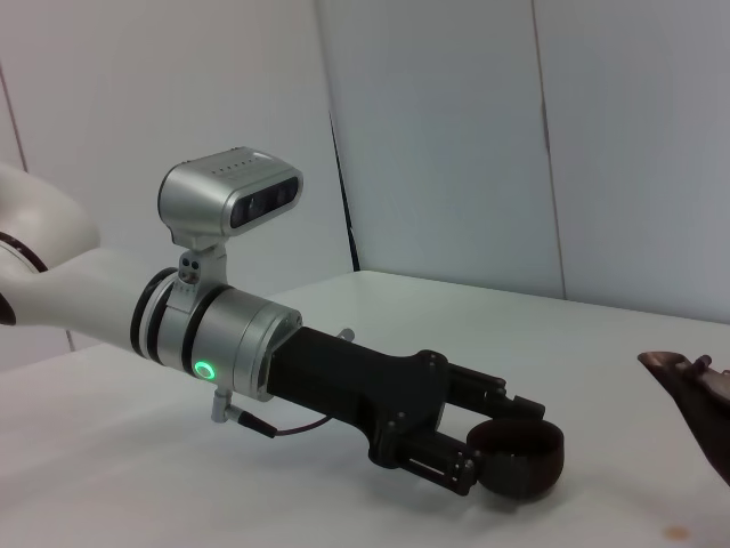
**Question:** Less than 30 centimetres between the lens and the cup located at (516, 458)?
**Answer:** No

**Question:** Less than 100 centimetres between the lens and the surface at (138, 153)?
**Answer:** Yes

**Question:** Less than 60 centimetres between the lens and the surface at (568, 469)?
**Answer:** Yes

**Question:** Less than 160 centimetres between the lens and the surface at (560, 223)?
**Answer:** Yes

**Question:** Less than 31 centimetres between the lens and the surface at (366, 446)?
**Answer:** No

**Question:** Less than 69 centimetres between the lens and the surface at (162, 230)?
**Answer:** No

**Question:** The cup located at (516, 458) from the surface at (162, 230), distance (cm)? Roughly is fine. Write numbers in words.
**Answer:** Sixty-four centimetres

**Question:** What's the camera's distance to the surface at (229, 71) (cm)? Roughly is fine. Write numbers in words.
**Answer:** Ninety-one centimetres

